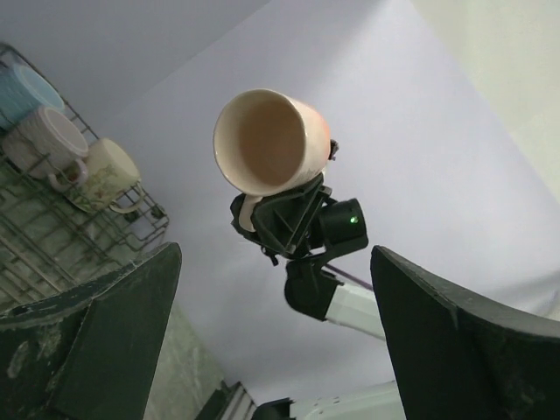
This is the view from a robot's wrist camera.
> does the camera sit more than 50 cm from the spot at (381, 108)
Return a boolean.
True
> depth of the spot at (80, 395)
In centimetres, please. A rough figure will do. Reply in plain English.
About 8 cm.
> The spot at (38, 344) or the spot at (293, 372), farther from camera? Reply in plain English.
The spot at (293, 372).
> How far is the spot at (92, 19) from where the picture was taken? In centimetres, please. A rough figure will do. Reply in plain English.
Its depth is about 63 cm.
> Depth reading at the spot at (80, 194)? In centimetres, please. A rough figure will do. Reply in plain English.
The depth is 62 cm.
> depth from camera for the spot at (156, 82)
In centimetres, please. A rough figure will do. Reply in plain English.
Estimated at 86 cm.
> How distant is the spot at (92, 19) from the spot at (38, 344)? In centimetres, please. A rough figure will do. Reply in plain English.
Around 75 cm.
